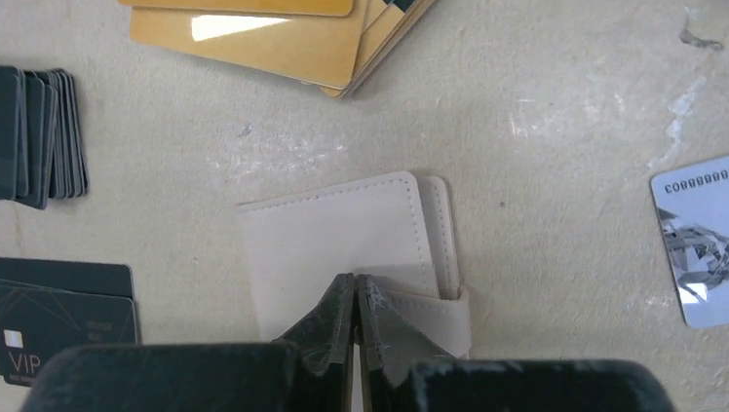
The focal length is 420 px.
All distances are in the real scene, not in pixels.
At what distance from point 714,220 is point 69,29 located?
0.252 meters

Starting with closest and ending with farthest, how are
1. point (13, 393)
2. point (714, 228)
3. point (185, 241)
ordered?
point (714, 228), point (185, 241), point (13, 393)

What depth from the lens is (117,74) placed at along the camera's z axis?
0.572 ft

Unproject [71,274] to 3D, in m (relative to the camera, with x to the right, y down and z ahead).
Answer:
(-0.136, 0.032, 0.194)

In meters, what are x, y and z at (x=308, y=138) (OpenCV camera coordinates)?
(-0.021, -0.025, 0.161)

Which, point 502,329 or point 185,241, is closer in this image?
point 502,329

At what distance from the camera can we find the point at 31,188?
0.178 metres

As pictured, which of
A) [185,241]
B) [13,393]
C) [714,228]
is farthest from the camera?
[13,393]

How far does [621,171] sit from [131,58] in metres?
0.189

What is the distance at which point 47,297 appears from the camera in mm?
198

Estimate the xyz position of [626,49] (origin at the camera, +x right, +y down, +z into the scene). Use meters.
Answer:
(0.083, -0.050, 0.134)

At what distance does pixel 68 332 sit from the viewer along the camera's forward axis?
0.651 ft

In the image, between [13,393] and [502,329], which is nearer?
[502,329]

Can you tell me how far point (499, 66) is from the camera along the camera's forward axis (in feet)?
0.468

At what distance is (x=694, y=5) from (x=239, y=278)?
0.184 meters

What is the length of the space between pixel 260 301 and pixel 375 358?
10.6cm

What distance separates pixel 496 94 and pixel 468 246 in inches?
2.12

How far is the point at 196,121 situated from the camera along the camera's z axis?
170mm

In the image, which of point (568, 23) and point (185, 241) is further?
point (185, 241)

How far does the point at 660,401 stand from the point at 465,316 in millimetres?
121

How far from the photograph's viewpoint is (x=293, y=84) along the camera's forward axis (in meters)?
0.159

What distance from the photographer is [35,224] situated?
0.195 meters

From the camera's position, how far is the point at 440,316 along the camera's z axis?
149mm
